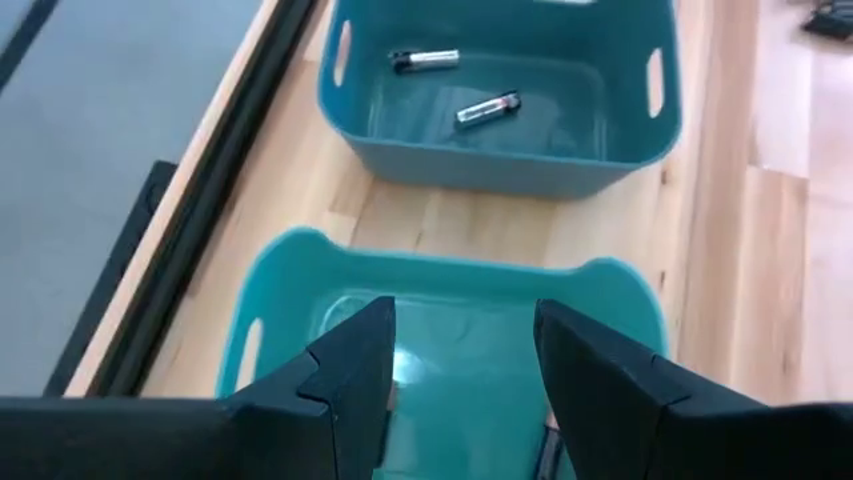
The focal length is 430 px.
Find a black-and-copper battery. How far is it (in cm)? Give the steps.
Position in the image: (499, 107)
Edges: (456, 123), (520, 99)
Span in the image = √((520 − 456)² + (123 − 99)²) = 68 px
Physical span ≈ 5.2 cm
Distance = focal length × physical span ÷ span in the image = 430 × 5.2 ÷ 68 = 32.9 cm
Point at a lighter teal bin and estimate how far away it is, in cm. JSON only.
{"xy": [469, 412], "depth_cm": 26.6}
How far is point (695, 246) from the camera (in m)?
0.298
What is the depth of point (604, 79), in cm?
32.6
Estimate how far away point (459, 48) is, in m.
0.338
